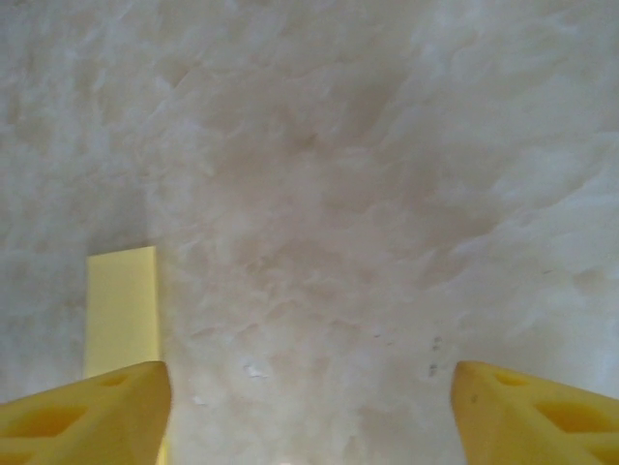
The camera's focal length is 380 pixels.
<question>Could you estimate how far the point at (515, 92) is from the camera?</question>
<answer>194 millimetres</answer>
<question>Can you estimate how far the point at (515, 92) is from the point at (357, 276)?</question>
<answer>128 millimetres</answer>
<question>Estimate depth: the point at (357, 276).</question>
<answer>222 millimetres</answer>
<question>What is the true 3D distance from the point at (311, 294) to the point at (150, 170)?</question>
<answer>180 millimetres</answer>
